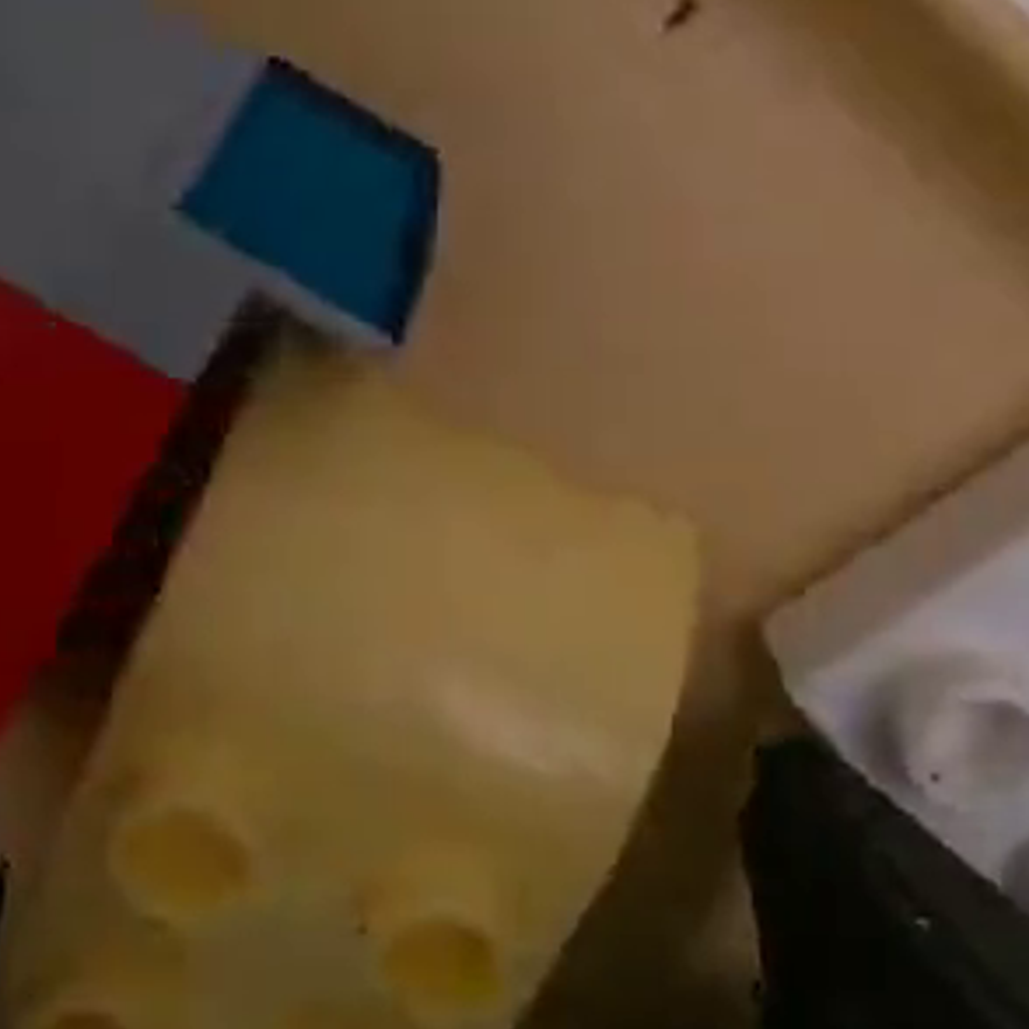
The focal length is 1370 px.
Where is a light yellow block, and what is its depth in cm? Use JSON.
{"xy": [386, 726], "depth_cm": 7.7}
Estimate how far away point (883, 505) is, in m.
0.093
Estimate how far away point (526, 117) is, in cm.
8.8
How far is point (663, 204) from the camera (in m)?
0.089
